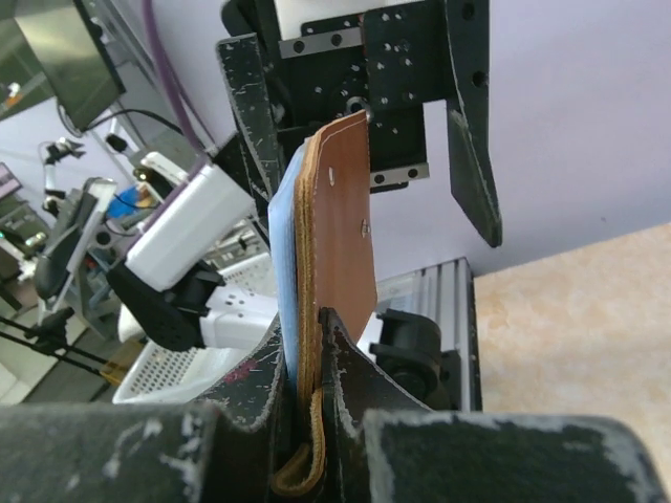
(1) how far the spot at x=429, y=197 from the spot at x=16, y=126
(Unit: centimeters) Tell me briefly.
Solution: The 3D distance between the spot at x=429, y=197 and the spot at x=16, y=126 comes to 357.9cm.
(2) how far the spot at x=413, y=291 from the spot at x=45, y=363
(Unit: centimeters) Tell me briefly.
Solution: The 3D distance between the spot at x=413, y=291 and the spot at x=45, y=363 comes to 419.2cm.
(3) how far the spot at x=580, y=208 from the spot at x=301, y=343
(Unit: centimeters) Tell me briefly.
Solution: The 3D distance between the spot at x=580, y=208 and the spot at x=301, y=343 comes to 69.6cm.
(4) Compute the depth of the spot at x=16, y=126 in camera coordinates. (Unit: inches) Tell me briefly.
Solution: The range from the camera to the spot at x=16, y=126 is 125.9in.
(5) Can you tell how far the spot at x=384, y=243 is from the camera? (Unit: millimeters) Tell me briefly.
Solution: The spot at x=384, y=243 is at a depth of 801mm.
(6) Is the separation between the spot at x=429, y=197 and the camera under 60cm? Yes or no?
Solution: No.
